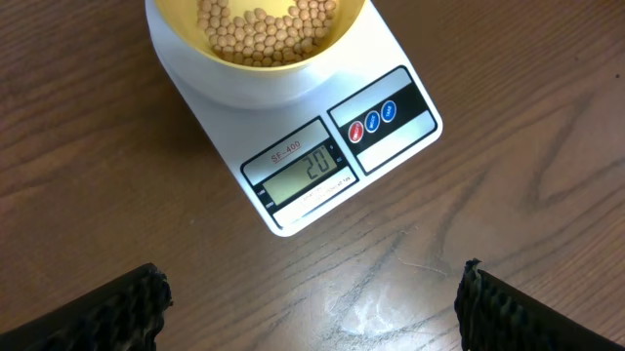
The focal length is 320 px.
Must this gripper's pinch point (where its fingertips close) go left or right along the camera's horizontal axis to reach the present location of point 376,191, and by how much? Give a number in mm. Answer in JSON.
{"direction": "right", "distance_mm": 49}

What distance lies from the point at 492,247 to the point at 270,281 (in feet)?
0.59

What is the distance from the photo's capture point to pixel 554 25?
265 millimetres

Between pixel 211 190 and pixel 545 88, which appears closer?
pixel 211 190

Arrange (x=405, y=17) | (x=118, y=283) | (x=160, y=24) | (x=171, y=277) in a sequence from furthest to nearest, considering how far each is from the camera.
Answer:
(x=405, y=17)
(x=171, y=277)
(x=160, y=24)
(x=118, y=283)

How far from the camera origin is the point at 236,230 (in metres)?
0.24

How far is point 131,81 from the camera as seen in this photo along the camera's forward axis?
0.778 ft

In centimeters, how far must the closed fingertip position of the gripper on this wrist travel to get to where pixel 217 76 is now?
14.5

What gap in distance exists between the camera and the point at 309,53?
200 millimetres

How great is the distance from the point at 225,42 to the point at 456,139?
0.19 metres

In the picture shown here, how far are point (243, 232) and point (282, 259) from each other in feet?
0.12

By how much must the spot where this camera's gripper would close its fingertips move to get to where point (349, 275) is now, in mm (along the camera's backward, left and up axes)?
(-150, -27, -44)

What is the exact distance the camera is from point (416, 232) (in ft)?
0.82

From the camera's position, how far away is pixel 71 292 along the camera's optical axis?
0.749ft

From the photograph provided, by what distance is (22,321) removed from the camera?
0.738 ft

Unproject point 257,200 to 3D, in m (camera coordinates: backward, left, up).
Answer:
(-0.222, 0.040, -0.017)

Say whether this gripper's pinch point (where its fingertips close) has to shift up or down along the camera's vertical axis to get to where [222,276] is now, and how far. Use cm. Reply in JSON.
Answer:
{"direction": "down", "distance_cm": 4.2}

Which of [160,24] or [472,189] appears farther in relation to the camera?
[472,189]

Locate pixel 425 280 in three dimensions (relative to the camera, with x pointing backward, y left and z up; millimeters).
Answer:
(-250, -87, -83)

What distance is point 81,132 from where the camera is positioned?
0.23 m

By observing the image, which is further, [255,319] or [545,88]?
[545,88]

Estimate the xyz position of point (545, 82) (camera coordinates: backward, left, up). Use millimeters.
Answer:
(-263, -193, 78)

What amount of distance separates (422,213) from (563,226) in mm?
123

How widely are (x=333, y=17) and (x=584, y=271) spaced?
0.29 meters

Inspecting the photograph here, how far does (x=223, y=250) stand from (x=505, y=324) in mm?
199

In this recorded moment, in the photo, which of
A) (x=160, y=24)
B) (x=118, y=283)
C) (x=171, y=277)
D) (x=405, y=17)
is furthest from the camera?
(x=405, y=17)

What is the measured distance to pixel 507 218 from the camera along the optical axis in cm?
25.7
